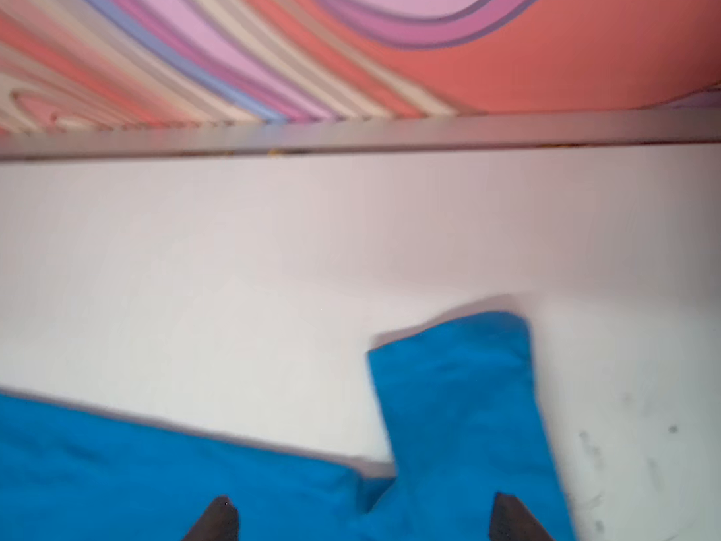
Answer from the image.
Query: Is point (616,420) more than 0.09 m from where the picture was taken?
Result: yes
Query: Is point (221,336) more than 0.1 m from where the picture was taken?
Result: yes
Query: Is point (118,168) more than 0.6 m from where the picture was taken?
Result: no
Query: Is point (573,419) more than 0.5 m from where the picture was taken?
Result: no
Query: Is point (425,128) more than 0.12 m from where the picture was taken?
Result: yes
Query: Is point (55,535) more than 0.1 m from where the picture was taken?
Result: yes
